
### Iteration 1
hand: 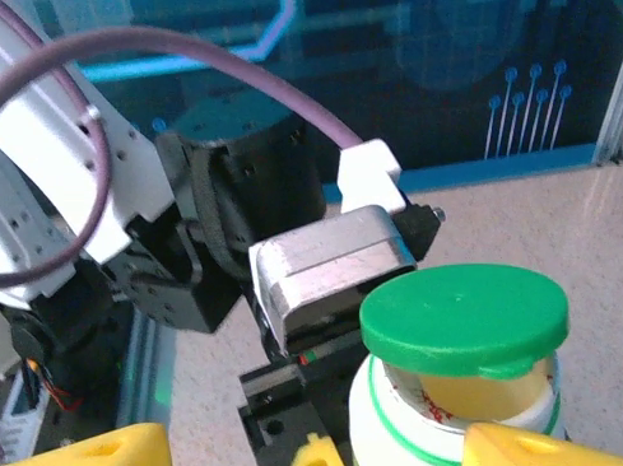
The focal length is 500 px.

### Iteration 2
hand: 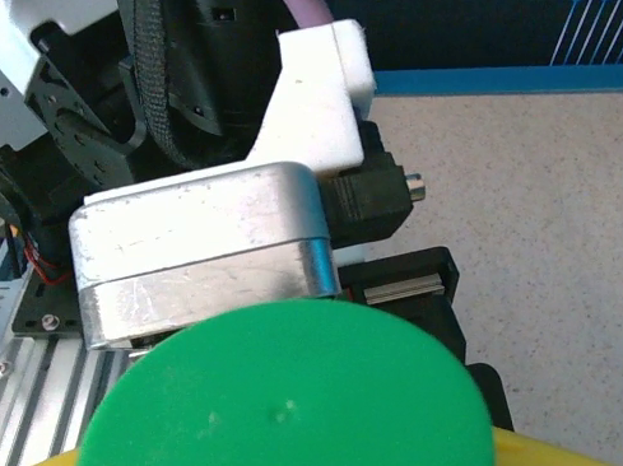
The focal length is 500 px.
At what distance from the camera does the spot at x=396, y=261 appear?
14.3 cm
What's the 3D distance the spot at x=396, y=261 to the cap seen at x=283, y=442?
9.9 cm
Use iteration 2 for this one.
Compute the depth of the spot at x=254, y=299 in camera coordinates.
7.6 cm
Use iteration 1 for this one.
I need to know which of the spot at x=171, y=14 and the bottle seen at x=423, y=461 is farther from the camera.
the spot at x=171, y=14
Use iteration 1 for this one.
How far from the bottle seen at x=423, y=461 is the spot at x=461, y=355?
2.9 cm
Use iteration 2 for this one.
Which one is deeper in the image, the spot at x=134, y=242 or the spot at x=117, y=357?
the spot at x=117, y=357
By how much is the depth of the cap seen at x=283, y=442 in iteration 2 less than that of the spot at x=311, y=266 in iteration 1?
8.8 cm
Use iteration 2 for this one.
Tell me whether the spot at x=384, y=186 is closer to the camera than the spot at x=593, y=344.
yes
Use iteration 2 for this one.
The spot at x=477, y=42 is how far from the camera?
67.7 cm
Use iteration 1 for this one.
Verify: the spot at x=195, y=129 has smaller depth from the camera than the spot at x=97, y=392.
yes
